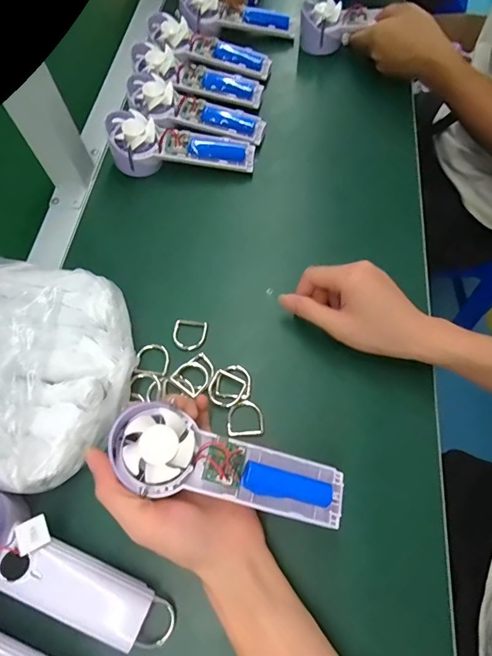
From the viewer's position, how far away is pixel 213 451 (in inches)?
11.32

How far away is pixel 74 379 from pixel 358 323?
24.9 centimetres

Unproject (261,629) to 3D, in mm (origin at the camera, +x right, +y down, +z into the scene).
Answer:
(10, 193, 251)

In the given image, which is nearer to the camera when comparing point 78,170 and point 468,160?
point 78,170

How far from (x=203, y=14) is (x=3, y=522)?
0.684 m

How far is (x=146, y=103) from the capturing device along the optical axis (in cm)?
47.6

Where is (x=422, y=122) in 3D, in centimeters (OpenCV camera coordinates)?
(31.0, -36.1, 68.8)

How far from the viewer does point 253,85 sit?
53.6 centimetres

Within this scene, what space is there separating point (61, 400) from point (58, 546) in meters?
0.109

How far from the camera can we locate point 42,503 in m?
0.319

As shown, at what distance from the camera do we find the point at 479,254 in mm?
678

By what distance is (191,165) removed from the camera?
48.0cm

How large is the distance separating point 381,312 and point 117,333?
0.757 ft

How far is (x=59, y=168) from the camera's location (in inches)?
17.72

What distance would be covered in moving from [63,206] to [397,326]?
0.394 metres

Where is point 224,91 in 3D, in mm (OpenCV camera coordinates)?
(-28, -315, 523)

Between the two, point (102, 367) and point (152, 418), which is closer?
point (152, 418)

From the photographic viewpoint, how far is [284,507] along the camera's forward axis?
28.4 cm

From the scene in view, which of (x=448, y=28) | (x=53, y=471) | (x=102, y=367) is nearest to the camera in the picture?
(x=53, y=471)

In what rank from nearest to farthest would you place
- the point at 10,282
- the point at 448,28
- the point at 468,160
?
the point at 10,282 → the point at 468,160 → the point at 448,28

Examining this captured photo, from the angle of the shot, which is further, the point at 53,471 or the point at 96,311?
the point at 96,311

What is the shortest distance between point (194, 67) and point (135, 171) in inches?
7.07

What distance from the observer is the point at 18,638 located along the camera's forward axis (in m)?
0.276
